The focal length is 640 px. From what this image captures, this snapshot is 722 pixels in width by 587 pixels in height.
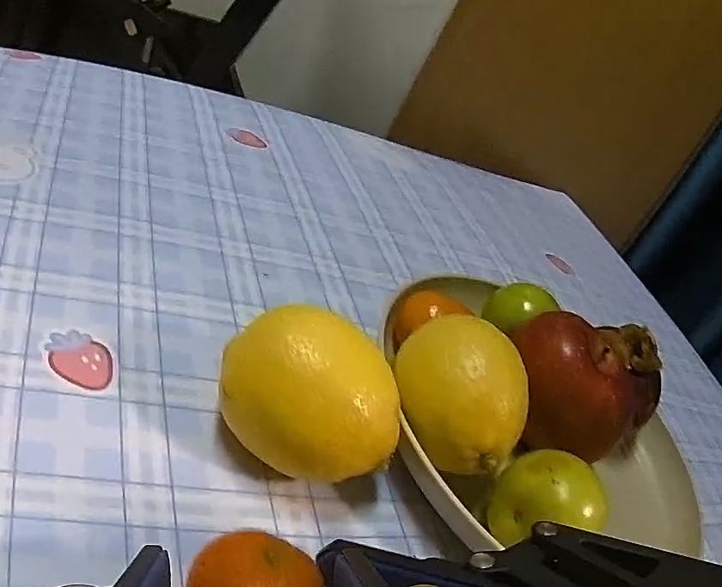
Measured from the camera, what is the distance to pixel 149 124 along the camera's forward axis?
373mm

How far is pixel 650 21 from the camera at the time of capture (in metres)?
0.590

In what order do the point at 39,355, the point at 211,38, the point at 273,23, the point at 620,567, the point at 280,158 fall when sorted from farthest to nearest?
the point at 273,23 > the point at 211,38 > the point at 280,158 > the point at 39,355 > the point at 620,567

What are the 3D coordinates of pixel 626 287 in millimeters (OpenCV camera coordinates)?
(245, -14, 562)

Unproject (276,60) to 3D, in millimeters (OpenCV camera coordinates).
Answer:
(-155, -477, 1243)

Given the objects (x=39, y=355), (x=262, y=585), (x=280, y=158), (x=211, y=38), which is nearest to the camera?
(x=262, y=585)

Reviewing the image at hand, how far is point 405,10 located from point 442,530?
115.5 cm

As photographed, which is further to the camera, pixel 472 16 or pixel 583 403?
pixel 472 16

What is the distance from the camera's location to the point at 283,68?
4.099ft

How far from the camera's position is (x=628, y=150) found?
66.6 cm

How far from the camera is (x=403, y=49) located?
122.5 cm

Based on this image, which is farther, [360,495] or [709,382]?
[709,382]

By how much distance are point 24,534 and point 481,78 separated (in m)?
0.625

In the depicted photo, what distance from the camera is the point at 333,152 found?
46.0cm

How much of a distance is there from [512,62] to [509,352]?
49.7 cm

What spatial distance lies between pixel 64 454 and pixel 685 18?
2.268ft

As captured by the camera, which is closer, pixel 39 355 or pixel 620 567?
pixel 620 567

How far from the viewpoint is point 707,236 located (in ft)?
2.204

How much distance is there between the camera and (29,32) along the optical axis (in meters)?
0.968

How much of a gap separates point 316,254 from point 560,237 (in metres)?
0.307

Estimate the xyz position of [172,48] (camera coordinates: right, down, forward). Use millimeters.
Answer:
(-295, -421, 993)

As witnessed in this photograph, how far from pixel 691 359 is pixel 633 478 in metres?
0.264

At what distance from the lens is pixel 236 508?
0.195 metres
